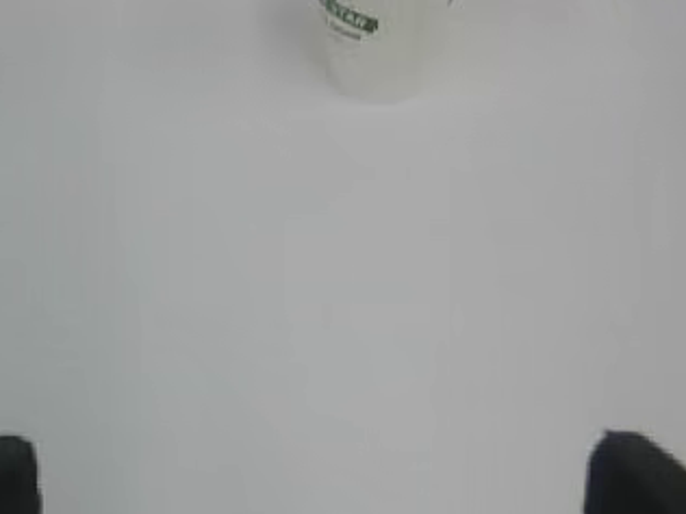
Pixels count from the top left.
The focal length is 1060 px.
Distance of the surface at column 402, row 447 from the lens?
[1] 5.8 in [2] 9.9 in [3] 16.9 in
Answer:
3
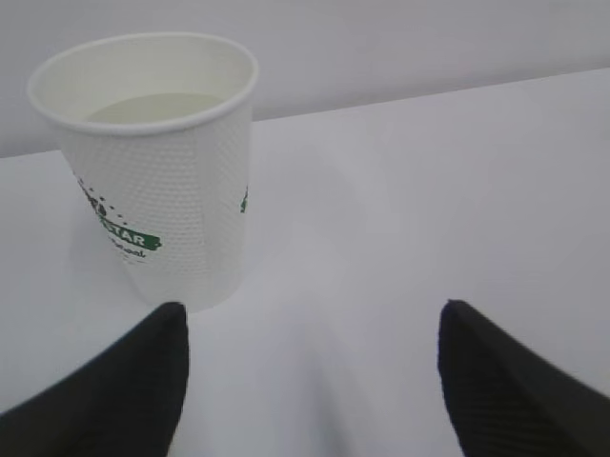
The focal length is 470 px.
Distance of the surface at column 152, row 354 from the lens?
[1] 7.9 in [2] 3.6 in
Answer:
2
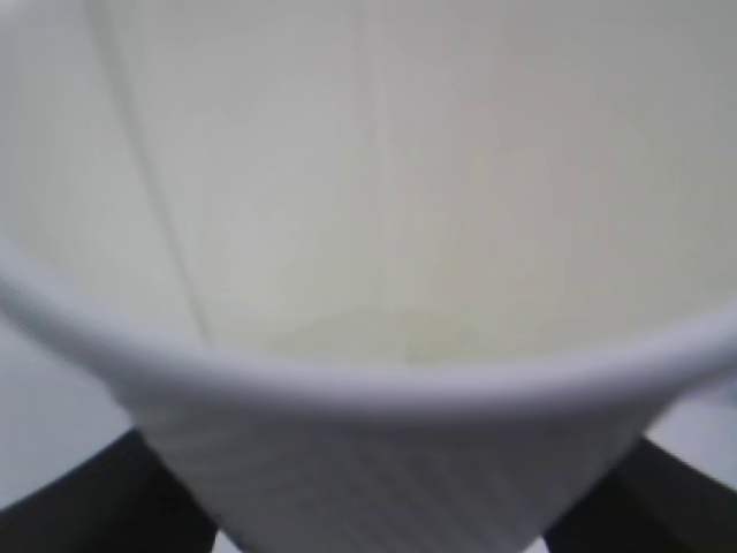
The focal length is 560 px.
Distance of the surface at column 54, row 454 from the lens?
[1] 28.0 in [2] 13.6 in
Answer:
2
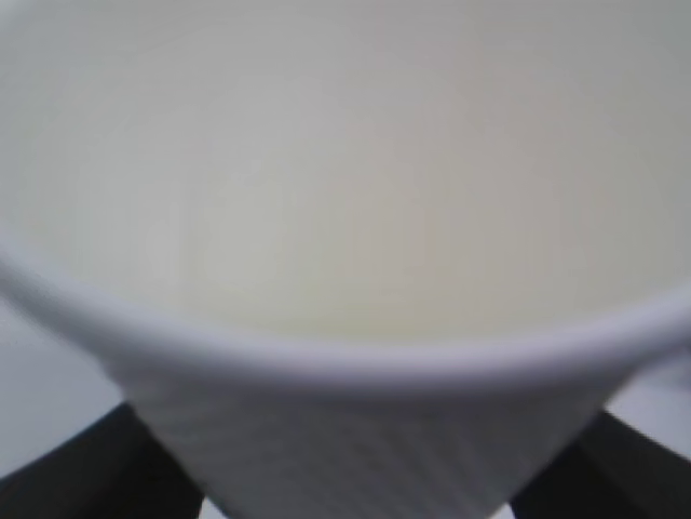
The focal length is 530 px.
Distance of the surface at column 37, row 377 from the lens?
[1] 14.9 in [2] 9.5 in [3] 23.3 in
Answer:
1
